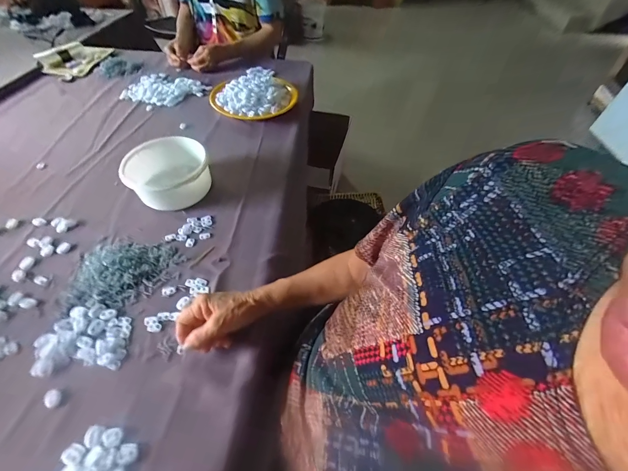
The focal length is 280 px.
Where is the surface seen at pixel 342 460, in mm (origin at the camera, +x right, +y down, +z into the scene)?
(26, 201, 251)

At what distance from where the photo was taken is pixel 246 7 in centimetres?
90.9

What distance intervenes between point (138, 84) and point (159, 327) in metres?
0.793

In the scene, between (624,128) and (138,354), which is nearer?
(138,354)

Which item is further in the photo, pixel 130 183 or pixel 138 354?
pixel 130 183

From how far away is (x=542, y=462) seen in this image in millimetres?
133

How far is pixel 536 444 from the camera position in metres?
0.135

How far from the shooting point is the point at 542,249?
0.166 metres

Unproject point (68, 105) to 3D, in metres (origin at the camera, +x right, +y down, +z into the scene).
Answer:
(-0.718, -0.381, 0.819)

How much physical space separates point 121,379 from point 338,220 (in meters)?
0.646

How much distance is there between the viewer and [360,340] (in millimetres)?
244

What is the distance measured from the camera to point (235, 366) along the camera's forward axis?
385mm

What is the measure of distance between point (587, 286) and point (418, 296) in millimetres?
97

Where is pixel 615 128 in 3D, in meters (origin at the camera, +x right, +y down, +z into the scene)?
(1.276, -0.452, 1.185)

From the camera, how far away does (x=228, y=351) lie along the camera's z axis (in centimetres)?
39.3

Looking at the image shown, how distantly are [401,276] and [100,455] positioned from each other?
1.310 ft

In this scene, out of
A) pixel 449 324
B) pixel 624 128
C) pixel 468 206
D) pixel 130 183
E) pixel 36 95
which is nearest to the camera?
pixel 449 324

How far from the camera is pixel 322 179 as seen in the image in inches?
39.84

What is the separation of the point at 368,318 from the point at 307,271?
175 mm

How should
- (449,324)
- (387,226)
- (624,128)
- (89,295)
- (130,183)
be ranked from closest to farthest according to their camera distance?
(449,324), (387,226), (89,295), (130,183), (624,128)

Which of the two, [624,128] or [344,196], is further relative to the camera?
[624,128]

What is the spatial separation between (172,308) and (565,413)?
464mm

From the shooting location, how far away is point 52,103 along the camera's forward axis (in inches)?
32.29
